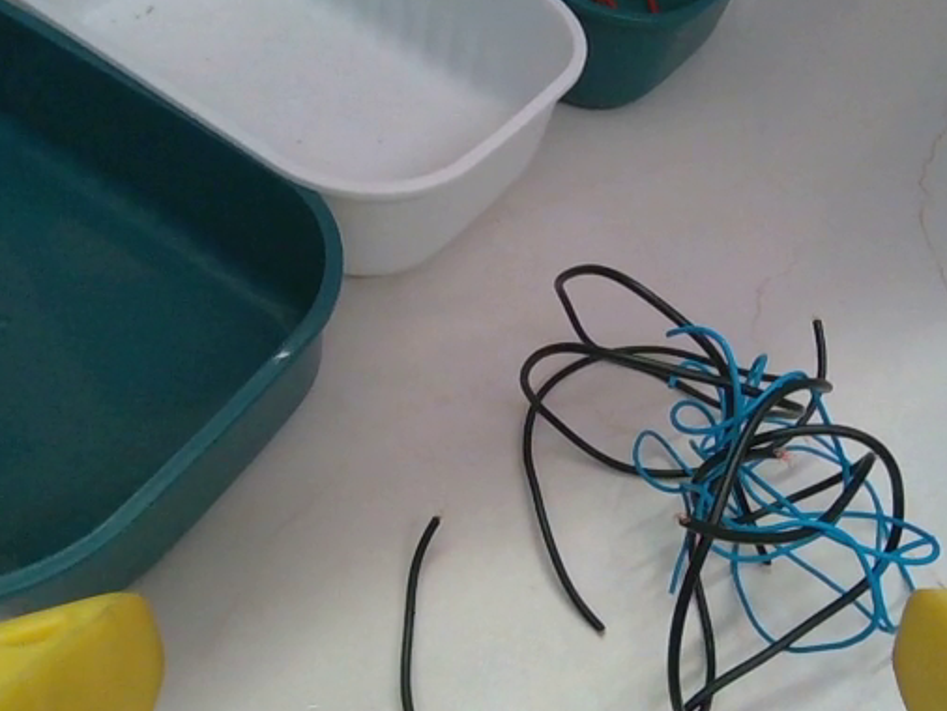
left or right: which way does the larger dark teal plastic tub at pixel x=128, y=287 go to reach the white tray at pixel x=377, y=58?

right

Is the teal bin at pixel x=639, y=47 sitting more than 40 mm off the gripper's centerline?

yes

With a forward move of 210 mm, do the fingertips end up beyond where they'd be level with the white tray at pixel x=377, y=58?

no

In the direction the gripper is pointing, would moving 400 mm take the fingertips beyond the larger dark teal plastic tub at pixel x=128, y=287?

yes

